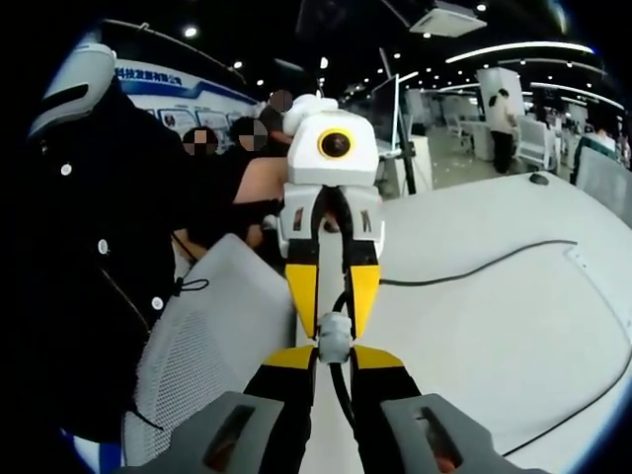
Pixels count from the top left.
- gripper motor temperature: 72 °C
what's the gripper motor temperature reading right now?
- 72 °C
- i need the depth for the point seen at (335,337)
I need it in feet. Return JSON.
- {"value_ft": 0.4}
- Range to the surface at (339,347)? I need it in feet. Return JSON.
- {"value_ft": 0.3}
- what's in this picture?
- it's a fisheye view from a gripper with yellow-tipped jaws meeting another robot gripper at a small light-coloured object over a white table in a busy office.
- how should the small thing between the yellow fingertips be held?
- gently, with a light steady pinch
- closest to cam between the surface at (453,141) and the surface at (215,124)? Return JSON.
- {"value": "surface at (215,124)"}
- Say whether the surface at (334,342) sits closer to the lens than the surface at (380,259) does. Return JSON.
- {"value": true}
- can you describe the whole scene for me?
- a wide-angle camera looks out over a white table with dark cables lying on it, in a large indoor space with a dark ceiling and bright lights. in the middle, two grippers with yellow tips meet at a small pale object. people are sitting on the left by a wall with chinese writing, and someone is standing further back on the right.
